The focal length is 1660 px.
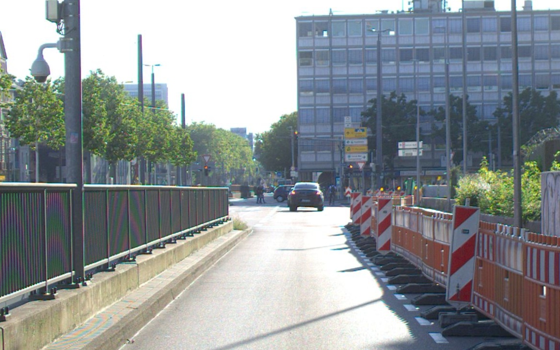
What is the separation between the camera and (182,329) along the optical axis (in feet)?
56.1

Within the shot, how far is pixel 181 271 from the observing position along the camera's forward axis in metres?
24.9

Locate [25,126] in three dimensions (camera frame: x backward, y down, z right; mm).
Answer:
(-56579, -1635, -8619)

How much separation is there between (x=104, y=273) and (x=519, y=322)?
4817 mm

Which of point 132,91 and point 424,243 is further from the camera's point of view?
point 132,91

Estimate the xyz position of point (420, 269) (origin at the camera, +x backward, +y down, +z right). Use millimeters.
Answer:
(-27350, 1549, 2323)

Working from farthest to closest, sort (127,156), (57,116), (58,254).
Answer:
(127,156) > (57,116) > (58,254)

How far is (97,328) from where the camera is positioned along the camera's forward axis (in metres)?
15.4

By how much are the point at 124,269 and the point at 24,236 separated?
639cm

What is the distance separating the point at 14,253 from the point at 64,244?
2611 mm

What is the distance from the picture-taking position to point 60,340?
1365cm

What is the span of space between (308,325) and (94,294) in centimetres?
283

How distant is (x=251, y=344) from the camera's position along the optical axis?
15629 millimetres

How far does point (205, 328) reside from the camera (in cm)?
1729

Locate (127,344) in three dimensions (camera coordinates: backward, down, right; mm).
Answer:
(-14883, 1513, -1362)

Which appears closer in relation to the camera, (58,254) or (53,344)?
(53,344)

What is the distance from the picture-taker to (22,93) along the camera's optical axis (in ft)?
155

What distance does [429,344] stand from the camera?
51.6 feet

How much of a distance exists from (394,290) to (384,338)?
7.29m

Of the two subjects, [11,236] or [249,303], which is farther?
[249,303]

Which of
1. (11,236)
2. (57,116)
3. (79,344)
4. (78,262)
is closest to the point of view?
(11,236)

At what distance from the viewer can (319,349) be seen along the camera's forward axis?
49.8 ft

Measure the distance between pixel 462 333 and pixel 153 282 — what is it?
630 centimetres
